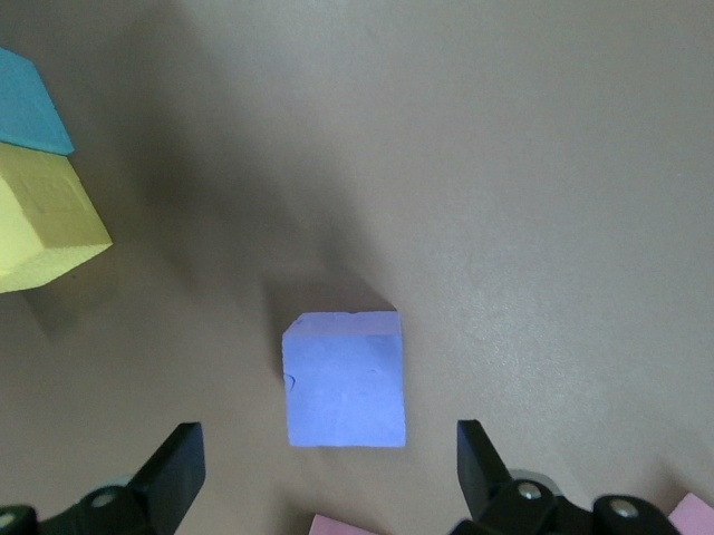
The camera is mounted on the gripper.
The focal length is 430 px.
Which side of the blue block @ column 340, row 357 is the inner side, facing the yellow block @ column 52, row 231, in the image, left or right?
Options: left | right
left
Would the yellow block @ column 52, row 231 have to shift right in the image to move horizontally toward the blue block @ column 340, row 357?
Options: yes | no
yes
